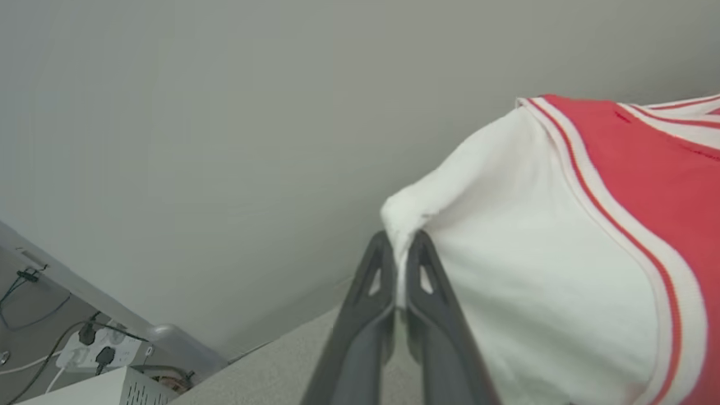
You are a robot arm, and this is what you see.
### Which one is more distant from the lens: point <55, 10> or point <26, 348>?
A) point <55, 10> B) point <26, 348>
B

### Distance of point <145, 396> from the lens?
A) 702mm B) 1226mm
A

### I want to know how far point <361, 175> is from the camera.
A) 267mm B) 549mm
B

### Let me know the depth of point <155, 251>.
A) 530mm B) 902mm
A

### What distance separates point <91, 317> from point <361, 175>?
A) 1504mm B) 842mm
B

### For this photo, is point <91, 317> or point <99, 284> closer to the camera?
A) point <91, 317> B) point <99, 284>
B

